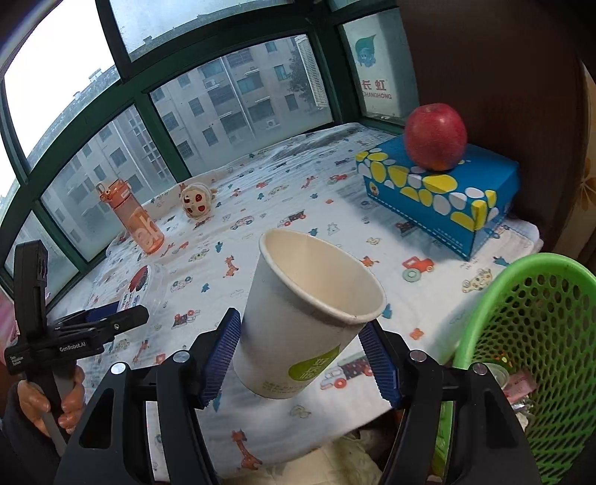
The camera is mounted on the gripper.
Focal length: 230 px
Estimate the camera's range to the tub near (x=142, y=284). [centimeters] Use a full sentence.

The camera is separated from the tub near (x=142, y=284) by 20.6 centimeters.

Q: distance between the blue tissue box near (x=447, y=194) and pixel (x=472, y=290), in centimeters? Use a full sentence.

From the blue tissue box near (x=447, y=194) to pixel (x=472, y=290) it is 11.0 centimeters.

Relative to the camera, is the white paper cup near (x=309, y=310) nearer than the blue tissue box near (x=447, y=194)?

Yes

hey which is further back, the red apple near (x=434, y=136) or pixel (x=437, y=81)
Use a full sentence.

Seen from the camera, of the red apple near (x=434, y=136) and pixel (x=437, y=81) the further one is pixel (x=437, y=81).

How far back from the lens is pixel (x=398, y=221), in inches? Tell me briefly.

In camera coordinates, pixel (x=398, y=221) has a depth of 12.7 inches.

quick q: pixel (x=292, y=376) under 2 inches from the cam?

No

